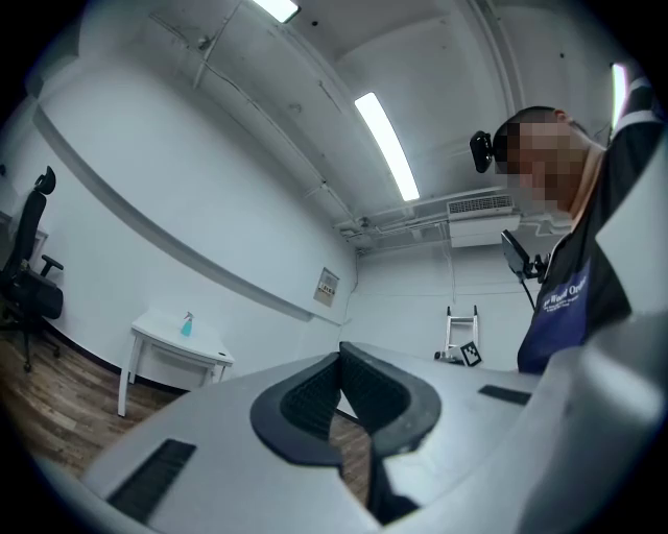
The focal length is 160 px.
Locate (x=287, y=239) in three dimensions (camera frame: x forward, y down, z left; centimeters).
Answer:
(212.1, -37.8, 68.9)

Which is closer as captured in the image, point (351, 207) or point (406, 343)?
point (406, 343)

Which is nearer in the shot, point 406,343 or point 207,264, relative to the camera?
point 207,264

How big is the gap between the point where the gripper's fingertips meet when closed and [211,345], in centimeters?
168.3

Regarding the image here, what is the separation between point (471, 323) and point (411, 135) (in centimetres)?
265.4

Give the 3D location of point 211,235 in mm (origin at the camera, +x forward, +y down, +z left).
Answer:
(1355, -322, 1295)

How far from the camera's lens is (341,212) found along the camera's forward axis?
271.3cm

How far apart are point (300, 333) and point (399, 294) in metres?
1.775

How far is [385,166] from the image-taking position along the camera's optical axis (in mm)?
1963

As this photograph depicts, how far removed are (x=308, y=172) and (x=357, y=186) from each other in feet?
2.637

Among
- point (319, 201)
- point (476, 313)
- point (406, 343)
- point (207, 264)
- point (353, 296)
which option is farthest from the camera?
point (353, 296)

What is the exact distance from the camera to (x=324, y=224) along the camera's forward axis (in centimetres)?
274.3

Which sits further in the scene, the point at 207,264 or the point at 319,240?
the point at 319,240

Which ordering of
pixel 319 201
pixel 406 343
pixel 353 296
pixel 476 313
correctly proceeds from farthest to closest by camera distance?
1. pixel 353 296
2. pixel 319 201
3. pixel 406 343
4. pixel 476 313

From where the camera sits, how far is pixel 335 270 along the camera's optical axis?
287.4 cm

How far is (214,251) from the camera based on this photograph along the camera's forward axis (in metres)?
1.378

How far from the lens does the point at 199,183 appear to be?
1233mm

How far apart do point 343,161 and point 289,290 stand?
2.014 m

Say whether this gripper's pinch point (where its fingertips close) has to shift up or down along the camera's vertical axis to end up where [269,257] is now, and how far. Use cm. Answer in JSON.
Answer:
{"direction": "up", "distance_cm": 17.0}

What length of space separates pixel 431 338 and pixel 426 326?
188mm

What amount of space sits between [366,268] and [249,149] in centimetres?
294.1

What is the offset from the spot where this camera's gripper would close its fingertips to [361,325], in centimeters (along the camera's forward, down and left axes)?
(257.1, 101.2, -43.2)

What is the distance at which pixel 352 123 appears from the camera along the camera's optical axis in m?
1.556

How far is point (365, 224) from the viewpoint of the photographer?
2401mm

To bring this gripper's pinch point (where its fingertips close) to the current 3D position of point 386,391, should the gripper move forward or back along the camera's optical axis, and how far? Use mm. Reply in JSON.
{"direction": "back", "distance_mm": 44}

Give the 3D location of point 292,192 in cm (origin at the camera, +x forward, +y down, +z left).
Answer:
(223.4, -113.7, 67.7)

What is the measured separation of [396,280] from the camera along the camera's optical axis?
278.9 centimetres
